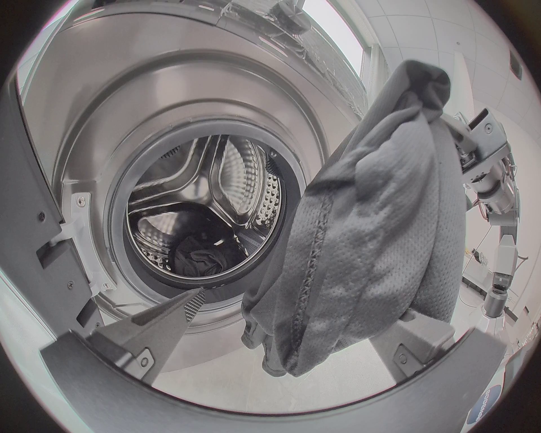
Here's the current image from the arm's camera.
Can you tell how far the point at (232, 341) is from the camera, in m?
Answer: 0.319 m
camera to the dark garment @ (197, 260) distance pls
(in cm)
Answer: 38.5 cm
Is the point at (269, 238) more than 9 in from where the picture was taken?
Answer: yep
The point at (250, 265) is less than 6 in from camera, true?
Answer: nope
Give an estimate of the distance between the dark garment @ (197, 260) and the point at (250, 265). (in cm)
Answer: 16.7 cm
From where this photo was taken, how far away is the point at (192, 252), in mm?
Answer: 400 mm
